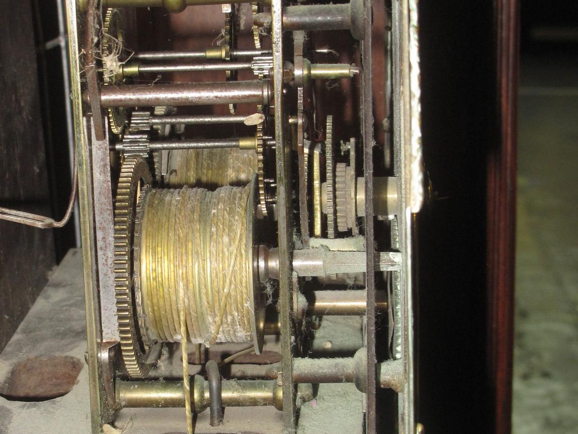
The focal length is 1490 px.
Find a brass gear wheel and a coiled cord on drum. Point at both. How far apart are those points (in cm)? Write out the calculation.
Brass gear wheel: pixel (127, 269), depth: about 47.7 cm
Coiled cord on drum: pixel (194, 265), depth: about 47.7 cm
Difference in the image plane: about 2.2 cm
Depth difference = 47.7 - 47.7 = 0.0 cm
Distance = sqrt(difference in the image plane^2 + depth difference^2) = sqrt(2.2^2 + 0.0^2) = 2.2 cm
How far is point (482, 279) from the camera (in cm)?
65.0
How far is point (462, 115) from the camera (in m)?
0.63
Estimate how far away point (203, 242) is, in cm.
47.7
